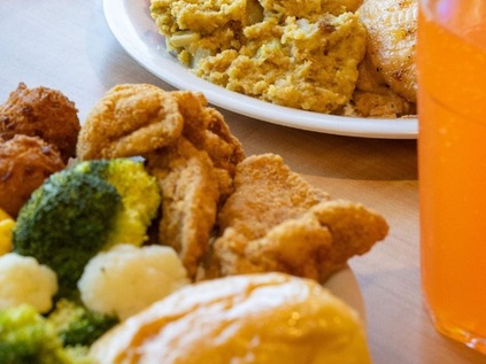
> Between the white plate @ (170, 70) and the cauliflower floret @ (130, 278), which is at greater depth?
The farther one is the white plate.
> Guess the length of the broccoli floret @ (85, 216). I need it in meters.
My estimate is 0.051 meters.
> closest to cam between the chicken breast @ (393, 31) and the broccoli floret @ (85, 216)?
The broccoli floret is in front.
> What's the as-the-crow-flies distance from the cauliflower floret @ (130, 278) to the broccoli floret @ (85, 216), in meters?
roughly 0.030 meters
